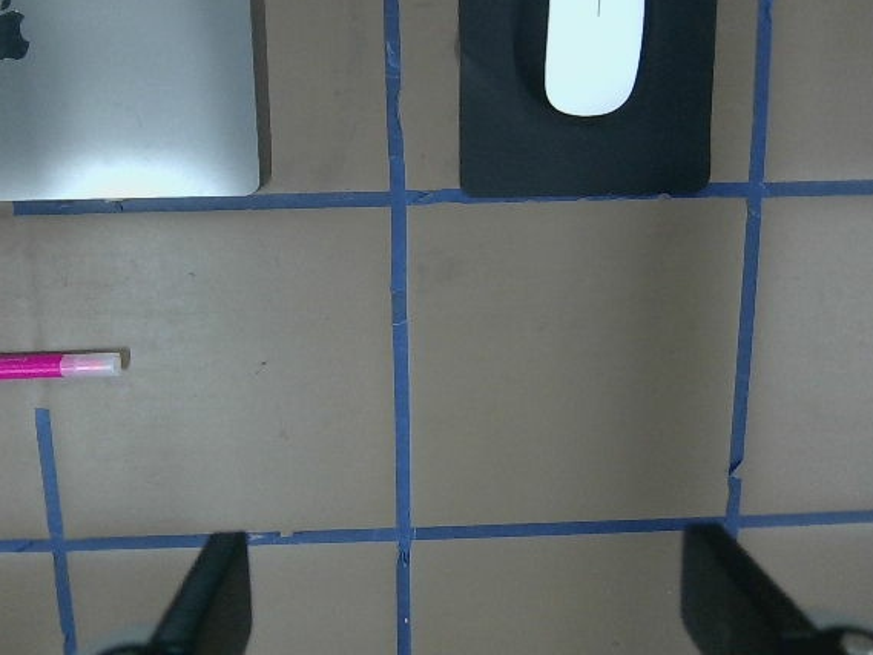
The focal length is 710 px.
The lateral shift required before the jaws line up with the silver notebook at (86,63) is 21.3 centimetres left.
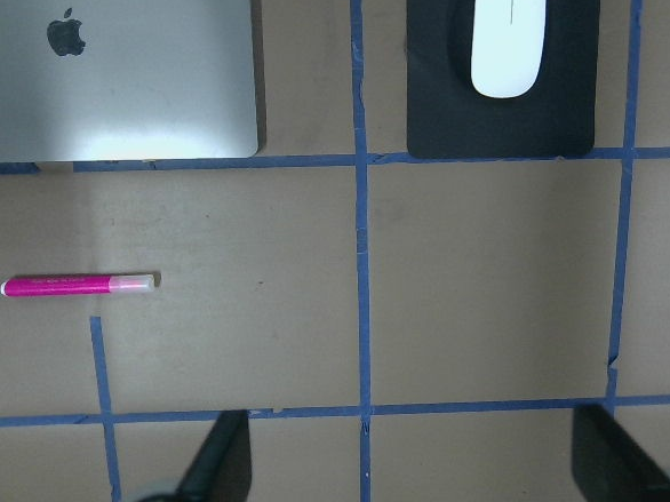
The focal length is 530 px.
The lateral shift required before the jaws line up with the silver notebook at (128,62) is 21.2 centimetres left.
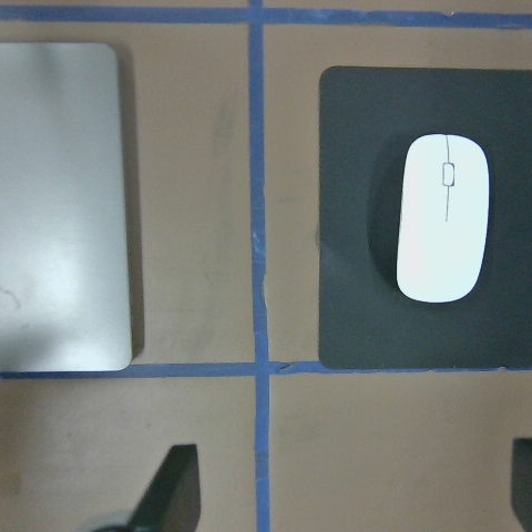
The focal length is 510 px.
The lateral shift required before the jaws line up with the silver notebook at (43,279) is 19.4 centimetres left.
